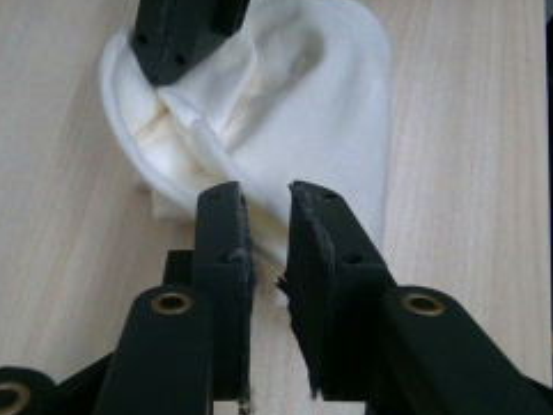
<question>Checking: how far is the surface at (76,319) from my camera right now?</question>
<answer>0.131 m</answer>
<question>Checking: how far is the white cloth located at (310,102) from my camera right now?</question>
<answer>0.120 m</answer>
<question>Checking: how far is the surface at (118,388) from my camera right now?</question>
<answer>0.052 m</answer>
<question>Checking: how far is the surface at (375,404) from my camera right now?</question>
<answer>0.076 m</answer>
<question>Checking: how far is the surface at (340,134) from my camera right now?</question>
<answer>0.122 m</answer>
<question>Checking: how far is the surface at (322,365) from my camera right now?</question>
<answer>0.076 m</answer>
